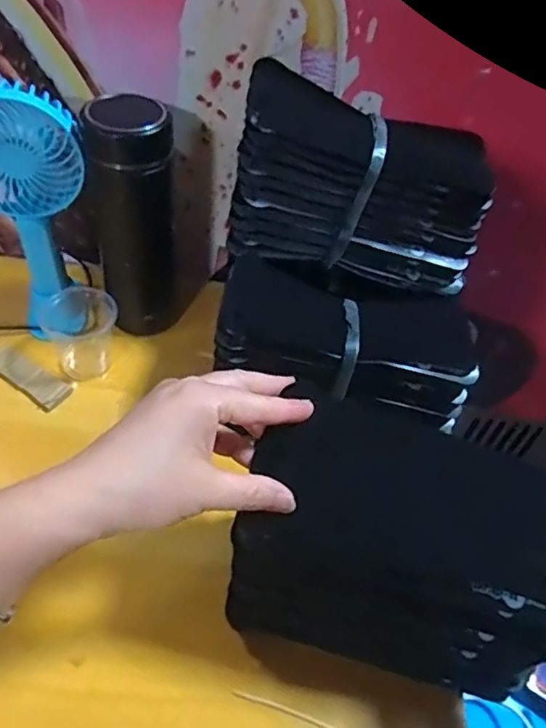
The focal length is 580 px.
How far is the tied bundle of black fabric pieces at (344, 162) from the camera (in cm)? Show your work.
Edge pixels: (238, 150), (491, 204)
Real size: about 22.2 cm
Apparent size = sqrt((491 - 238)^2 + (204 - 150)^2) = 259 px
Distance from the camera = focal length * real size / apparent size = 580 * 22.2 / 259 = 49.7 cm
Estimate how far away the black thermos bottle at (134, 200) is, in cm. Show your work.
Edge pixels: (124, 93), (146, 336)
Real size: about 21.5 cm
Apparent size = sqrt((146 - 124)^2 + (336 - 93)^2) = 244 px
Distance from the camera = focal length * real size / apparent size = 580 * 21.5 / 244 = 51.1 cm
